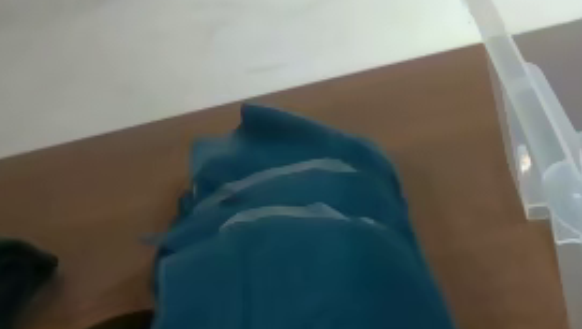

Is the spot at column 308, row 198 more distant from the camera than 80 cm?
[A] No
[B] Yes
A
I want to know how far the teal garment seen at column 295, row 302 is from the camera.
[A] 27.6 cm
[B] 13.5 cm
A
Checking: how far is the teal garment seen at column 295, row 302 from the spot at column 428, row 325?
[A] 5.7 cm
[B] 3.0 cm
A
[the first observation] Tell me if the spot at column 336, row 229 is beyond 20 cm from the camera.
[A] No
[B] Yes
B
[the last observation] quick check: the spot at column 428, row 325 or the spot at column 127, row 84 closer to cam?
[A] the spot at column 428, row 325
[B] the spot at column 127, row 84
A
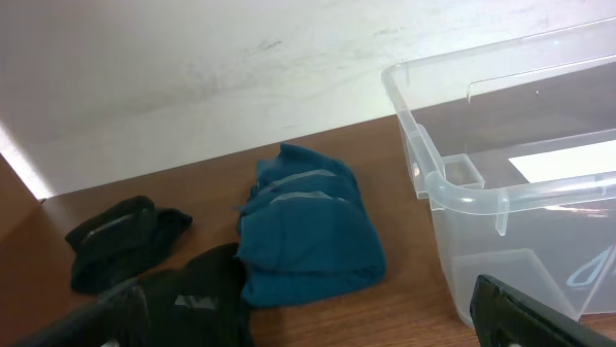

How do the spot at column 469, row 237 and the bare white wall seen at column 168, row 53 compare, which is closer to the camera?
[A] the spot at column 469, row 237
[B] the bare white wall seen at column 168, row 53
A
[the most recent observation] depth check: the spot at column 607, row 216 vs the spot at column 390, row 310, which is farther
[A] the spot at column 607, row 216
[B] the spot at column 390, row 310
B
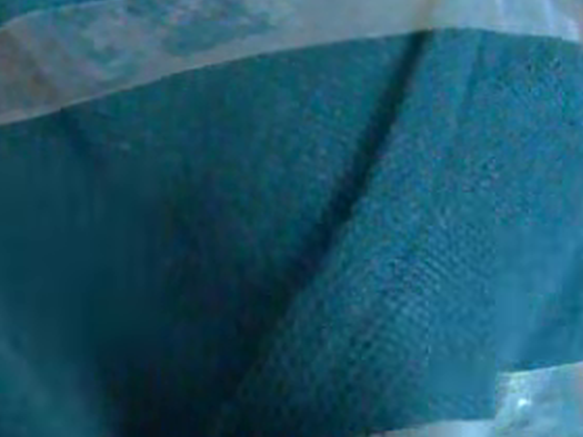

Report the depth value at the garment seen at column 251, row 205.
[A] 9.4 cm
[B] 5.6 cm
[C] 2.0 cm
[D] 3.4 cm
A
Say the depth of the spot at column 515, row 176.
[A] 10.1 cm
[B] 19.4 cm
A
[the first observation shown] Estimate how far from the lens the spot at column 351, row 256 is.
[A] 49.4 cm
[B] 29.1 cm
B
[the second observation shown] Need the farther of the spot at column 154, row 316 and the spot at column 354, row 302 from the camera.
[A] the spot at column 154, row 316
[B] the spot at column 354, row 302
B
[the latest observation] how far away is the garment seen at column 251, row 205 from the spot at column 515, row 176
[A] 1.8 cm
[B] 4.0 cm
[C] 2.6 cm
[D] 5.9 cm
B
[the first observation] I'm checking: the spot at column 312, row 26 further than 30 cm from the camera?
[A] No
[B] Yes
B
